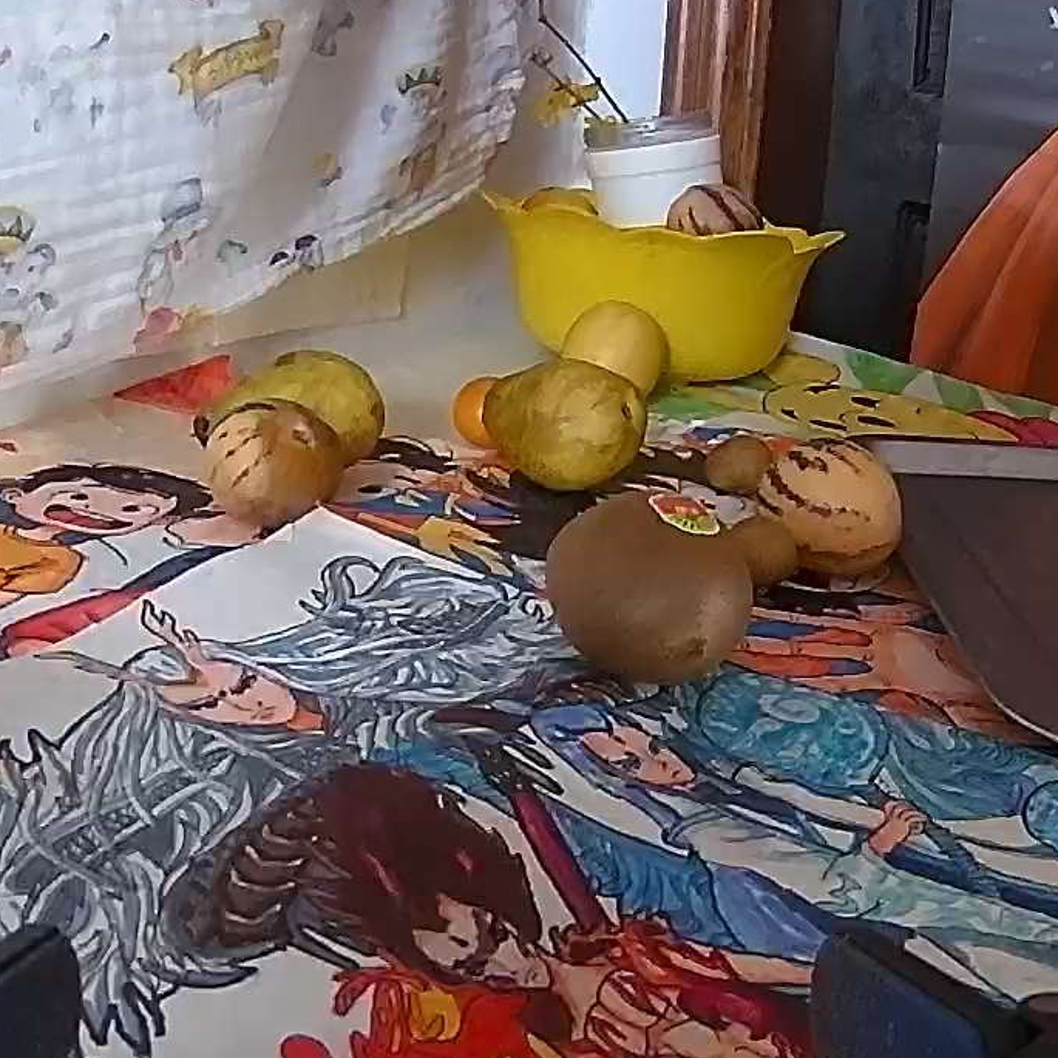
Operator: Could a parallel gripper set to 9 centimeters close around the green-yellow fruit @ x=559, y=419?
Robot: Yes.
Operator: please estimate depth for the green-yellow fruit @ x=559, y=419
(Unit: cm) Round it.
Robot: 45 centimeters.
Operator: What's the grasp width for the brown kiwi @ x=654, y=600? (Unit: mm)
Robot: 56 millimeters.
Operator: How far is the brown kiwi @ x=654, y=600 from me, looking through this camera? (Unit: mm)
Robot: 300 millimeters.
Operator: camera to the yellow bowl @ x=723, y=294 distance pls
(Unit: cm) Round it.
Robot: 60 centimeters.
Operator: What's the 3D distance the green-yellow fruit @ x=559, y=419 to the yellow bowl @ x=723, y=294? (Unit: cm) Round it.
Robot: 22 centimeters.
